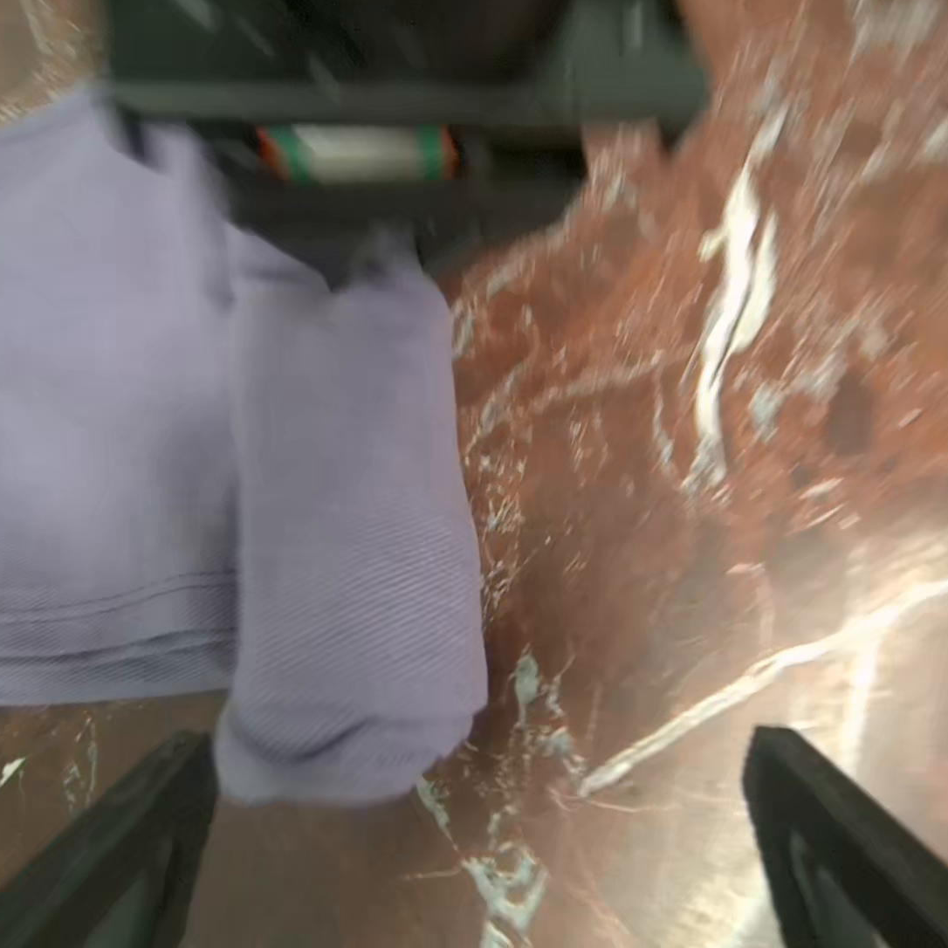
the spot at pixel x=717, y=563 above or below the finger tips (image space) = above
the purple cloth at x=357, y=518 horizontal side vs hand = left
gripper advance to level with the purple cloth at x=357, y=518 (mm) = 61
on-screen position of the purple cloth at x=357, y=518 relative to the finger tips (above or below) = above
